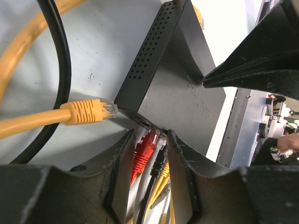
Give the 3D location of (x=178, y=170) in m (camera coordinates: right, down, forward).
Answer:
(0.013, 0.028, 0.089)

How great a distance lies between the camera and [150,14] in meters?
0.148

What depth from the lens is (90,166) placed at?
77mm

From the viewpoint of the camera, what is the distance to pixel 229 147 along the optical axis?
430mm

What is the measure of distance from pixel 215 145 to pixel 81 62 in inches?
12.49

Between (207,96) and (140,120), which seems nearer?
(140,120)

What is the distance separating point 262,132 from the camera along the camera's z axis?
842mm

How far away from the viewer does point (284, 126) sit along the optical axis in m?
1.015

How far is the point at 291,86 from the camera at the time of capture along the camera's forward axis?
0.331 ft

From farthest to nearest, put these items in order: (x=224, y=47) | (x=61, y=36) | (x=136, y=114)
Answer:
(x=224, y=47) → (x=136, y=114) → (x=61, y=36)

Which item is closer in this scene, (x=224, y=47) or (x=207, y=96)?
(x=207, y=96)

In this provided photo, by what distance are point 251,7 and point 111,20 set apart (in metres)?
0.375

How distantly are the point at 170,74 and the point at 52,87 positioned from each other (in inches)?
3.26

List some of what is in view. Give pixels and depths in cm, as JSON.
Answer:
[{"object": "red plug", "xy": [144, 149], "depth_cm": 15.0}]

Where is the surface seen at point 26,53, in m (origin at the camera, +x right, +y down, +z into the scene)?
(-0.061, -0.029, 0.088)

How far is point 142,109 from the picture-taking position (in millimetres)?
123

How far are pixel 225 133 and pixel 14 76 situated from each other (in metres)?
0.388

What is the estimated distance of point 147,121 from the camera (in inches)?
5.21
